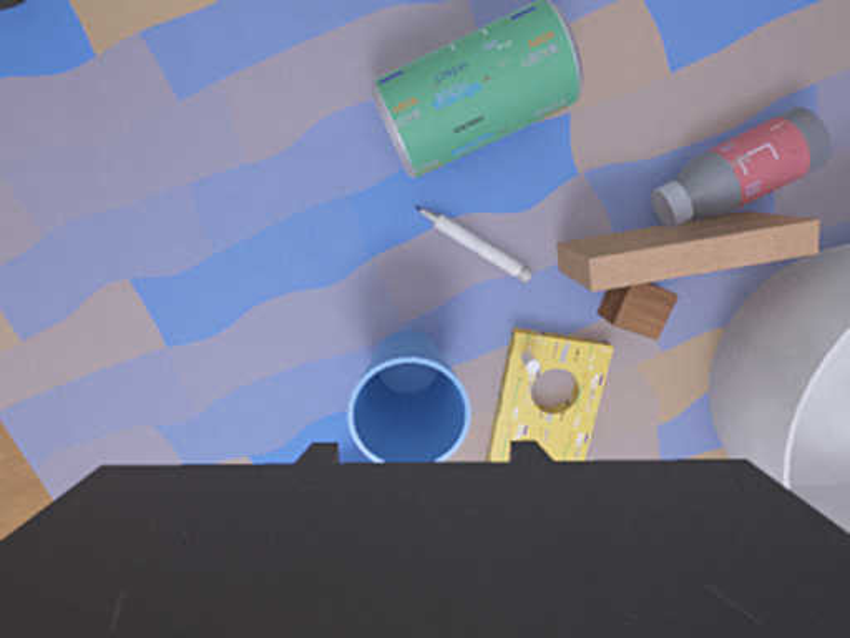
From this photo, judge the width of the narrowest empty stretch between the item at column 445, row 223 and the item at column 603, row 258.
approx. 0.021 m
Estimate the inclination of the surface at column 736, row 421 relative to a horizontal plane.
approx. 82°
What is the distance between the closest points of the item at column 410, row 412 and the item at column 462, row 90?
approx. 0.110 m
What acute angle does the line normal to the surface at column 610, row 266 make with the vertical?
approx. 0°
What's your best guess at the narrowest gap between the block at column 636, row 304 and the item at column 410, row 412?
approx. 0.121 m
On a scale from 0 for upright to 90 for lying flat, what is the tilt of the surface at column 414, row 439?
approx. 7°
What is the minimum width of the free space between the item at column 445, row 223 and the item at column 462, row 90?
approx. 0.026 m
